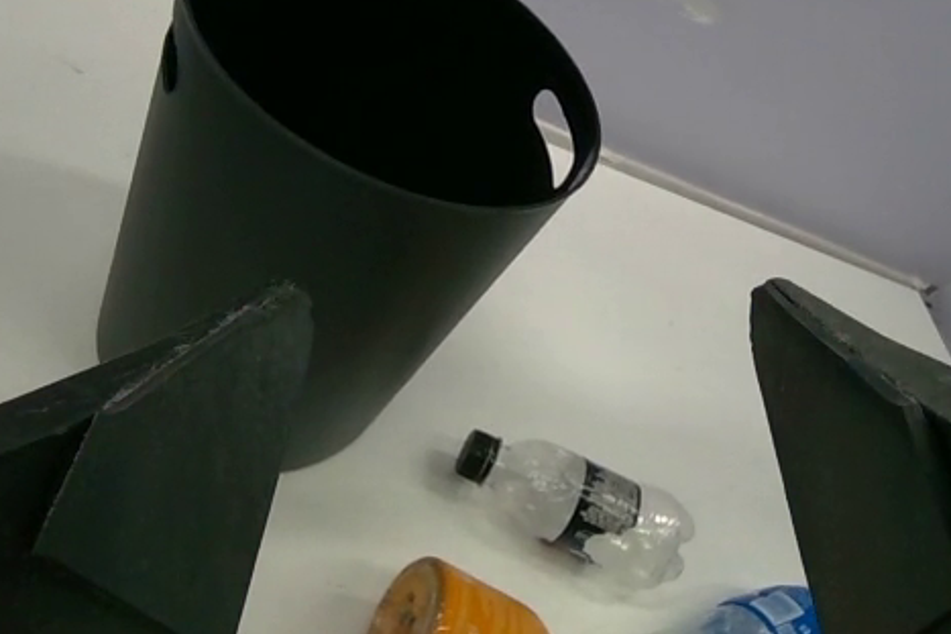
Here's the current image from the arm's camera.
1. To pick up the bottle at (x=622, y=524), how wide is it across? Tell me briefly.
5.4 cm or so.
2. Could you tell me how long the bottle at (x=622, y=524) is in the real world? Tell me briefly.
I'd say 15.9 cm.
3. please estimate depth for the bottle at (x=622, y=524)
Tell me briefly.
Its depth is about 48.1 cm.
